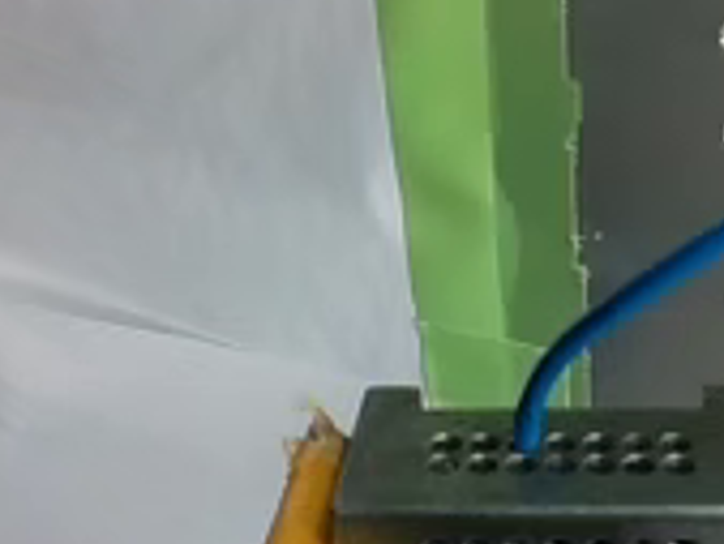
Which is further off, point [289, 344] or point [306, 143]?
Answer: point [289, 344]
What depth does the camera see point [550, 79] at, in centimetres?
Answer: 25.3 cm
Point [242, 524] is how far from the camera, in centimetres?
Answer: 41.4 cm
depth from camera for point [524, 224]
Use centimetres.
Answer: 27.8 cm
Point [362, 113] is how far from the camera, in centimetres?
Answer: 28.4 cm
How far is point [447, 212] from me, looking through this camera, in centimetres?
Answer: 28.7 cm
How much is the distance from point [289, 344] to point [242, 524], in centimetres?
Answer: 9.2 cm
